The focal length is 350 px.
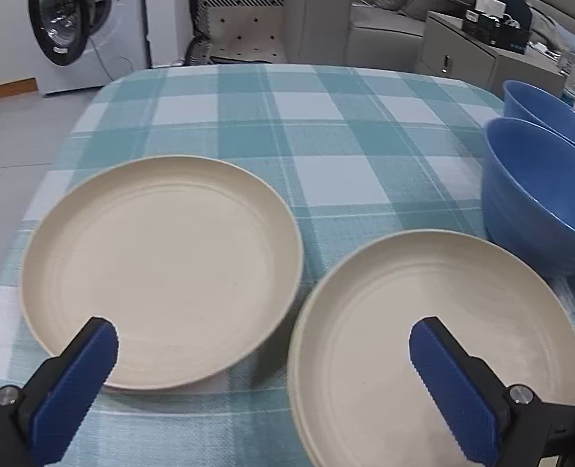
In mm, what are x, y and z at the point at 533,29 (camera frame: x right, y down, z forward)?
(1179, -926, 1117)

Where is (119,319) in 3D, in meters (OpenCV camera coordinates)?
(-0.108, 0.057, 0.204)

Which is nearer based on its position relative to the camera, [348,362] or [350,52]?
[348,362]

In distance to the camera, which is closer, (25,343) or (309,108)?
(25,343)

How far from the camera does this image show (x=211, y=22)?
170.6 centimetres

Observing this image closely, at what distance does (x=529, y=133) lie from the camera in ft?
0.910

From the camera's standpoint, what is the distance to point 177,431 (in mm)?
162

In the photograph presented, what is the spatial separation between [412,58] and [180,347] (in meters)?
1.392

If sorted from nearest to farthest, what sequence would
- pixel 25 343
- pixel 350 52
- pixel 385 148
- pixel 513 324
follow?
pixel 25 343 < pixel 513 324 < pixel 385 148 < pixel 350 52

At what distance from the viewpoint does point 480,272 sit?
0.758 ft

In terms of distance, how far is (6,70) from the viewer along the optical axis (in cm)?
126.7

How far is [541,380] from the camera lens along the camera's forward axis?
178mm

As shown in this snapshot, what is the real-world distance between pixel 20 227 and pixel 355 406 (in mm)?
301

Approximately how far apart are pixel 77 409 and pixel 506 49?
3.473 ft

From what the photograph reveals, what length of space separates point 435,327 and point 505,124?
265mm

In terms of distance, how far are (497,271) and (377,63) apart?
1258 millimetres

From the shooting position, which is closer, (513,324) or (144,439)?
(144,439)

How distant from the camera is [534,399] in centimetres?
6.3

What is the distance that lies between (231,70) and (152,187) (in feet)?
0.979

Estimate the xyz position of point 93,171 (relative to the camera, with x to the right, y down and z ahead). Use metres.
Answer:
(-0.191, -0.060, 0.302)

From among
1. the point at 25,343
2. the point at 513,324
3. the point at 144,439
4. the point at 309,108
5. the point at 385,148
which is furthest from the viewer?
the point at 309,108

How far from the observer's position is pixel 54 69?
1248 millimetres

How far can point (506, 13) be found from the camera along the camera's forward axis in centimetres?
114.8
